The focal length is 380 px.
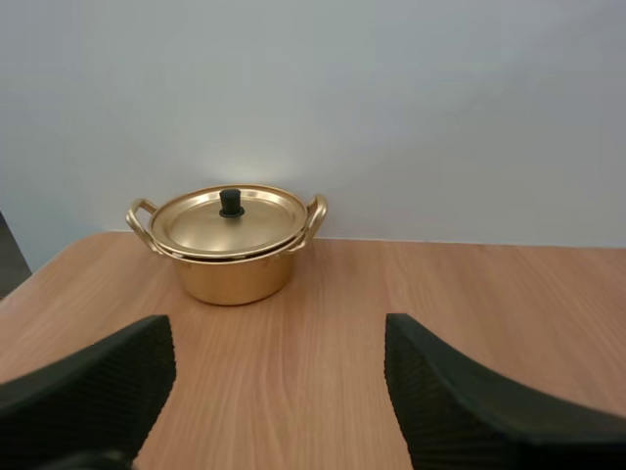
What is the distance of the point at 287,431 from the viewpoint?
0.28 m

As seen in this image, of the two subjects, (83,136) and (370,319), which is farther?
(83,136)

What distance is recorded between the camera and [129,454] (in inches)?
3.66

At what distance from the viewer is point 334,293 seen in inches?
16.69

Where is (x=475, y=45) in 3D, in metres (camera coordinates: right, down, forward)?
(0.166, -0.201, 0.402)

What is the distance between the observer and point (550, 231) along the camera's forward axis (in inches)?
19.83

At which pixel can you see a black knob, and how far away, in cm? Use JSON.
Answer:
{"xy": [232, 203], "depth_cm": 40.3}

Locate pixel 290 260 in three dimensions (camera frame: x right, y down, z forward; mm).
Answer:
(-32, 29, 418)

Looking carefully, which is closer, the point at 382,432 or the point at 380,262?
the point at 382,432

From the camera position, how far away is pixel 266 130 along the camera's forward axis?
0.46 meters

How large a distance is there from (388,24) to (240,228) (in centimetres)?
26.4

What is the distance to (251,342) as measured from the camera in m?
0.36

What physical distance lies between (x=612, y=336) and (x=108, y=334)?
49.1 centimetres

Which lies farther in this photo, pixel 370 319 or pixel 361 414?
pixel 370 319

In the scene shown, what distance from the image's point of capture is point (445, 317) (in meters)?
0.39

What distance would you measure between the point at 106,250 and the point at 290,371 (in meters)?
0.32

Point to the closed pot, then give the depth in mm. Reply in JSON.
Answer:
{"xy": [233, 246], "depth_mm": 367}

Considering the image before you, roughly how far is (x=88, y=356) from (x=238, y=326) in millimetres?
301

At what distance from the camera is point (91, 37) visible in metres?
0.42
